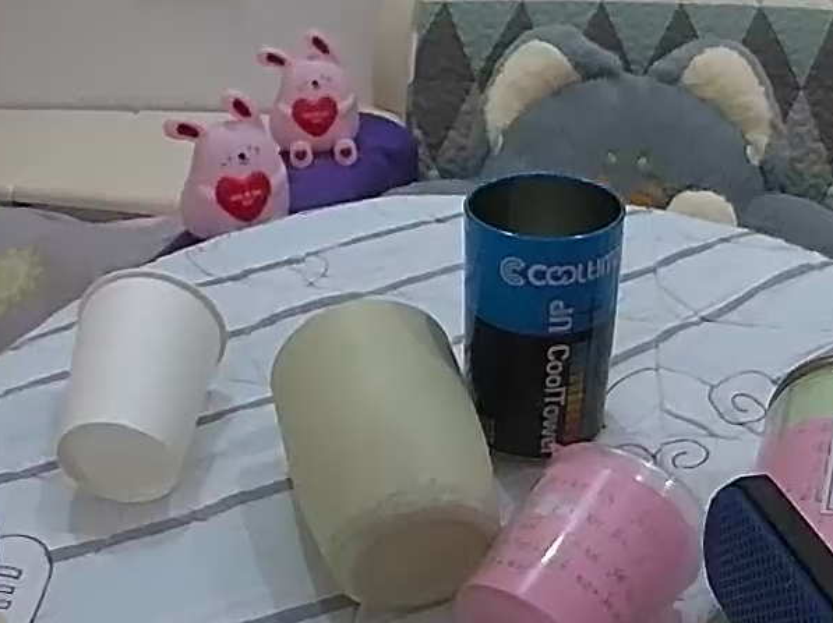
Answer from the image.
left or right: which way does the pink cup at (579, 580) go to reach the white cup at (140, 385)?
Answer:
Left.
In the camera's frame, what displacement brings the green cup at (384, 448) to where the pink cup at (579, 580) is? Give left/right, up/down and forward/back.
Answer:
Right 5.7 cm, down 3.1 cm, back 5.0 cm.
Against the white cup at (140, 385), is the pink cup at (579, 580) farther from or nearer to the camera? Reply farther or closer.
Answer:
Closer.
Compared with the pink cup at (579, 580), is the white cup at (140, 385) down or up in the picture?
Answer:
Up.
